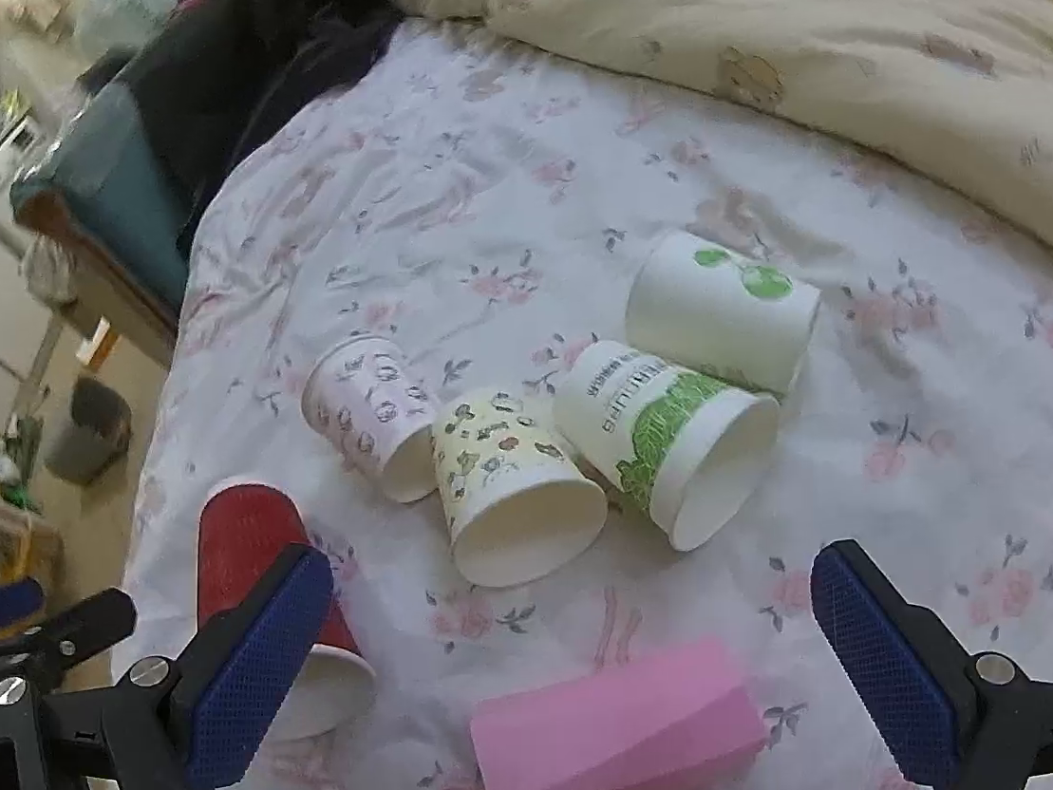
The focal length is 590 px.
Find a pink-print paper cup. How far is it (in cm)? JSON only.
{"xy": [359, 403], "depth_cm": 27.3}
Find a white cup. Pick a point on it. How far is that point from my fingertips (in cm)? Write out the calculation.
Where the fingertips would meet: at (575, 542), depth ≈ 12.9 cm
White cup: at (707, 309), depth ≈ 25.1 cm
Forward = object depth − fingertip depth = 25.1 − 12.9 = 12.2 cm
Right of the fingertips ≈ 5.9 cm
Down from the fingertips ≈ -6.8 cm
Total distance = √(forward² + right² + down²) = √(12.2² + 5.9² + (-6.8)²) = 15.2 cm
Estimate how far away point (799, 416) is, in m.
0.267
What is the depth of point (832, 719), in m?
0.188
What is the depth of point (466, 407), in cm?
25.9
